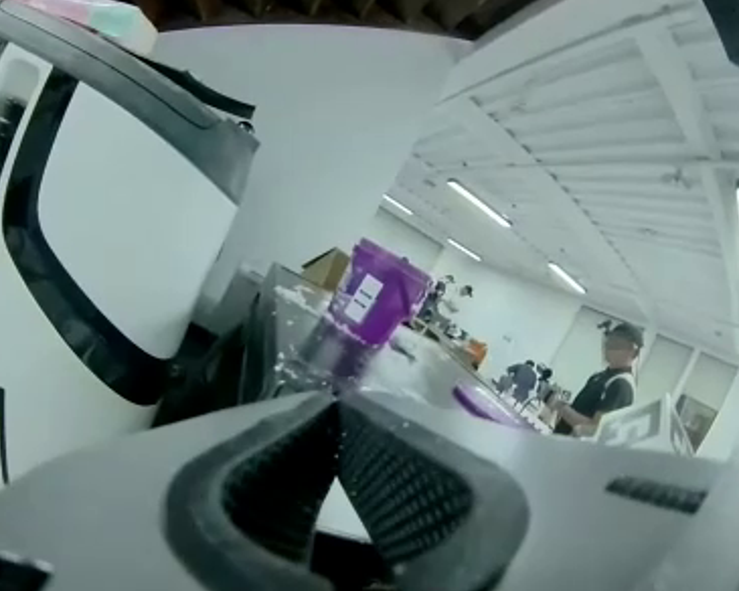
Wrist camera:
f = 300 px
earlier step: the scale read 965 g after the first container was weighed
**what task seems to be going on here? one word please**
scooping

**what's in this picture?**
a tilted gripper view of a purple tub on a shiny metal table with white bits scattered around, with people working in a bright white room behind it.

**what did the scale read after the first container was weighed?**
965 g

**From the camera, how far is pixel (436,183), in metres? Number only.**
4.32

